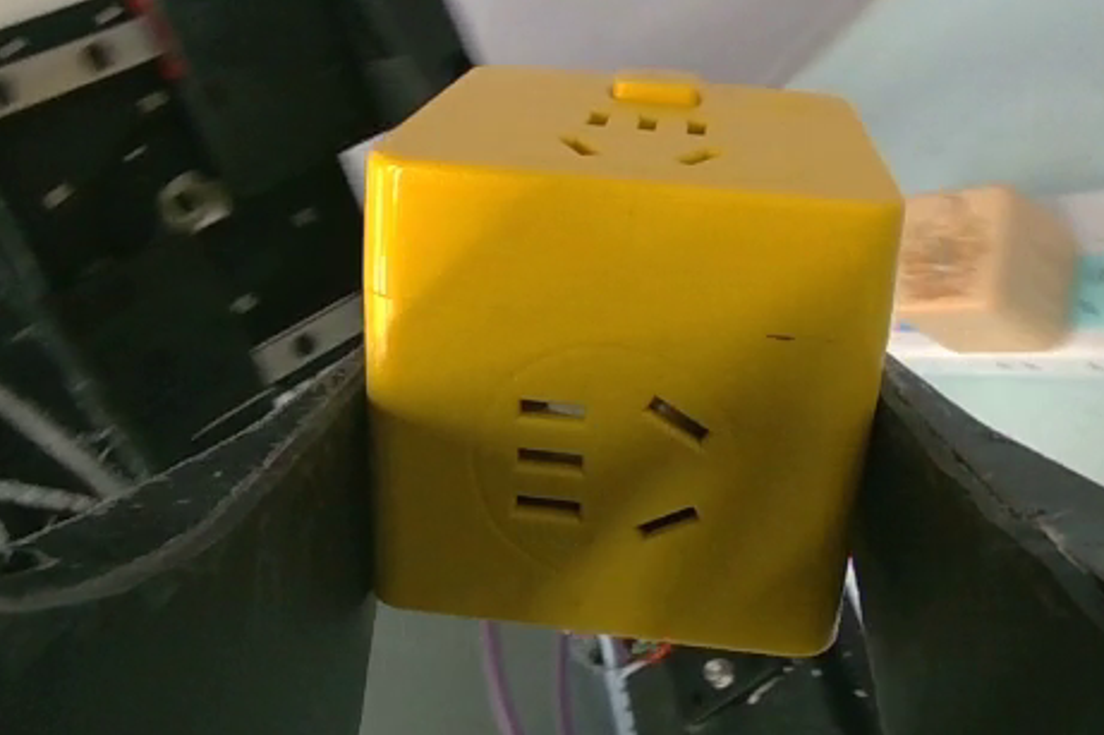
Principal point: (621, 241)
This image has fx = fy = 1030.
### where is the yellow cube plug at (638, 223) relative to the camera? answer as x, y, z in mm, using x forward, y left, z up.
(105, -2, 2)

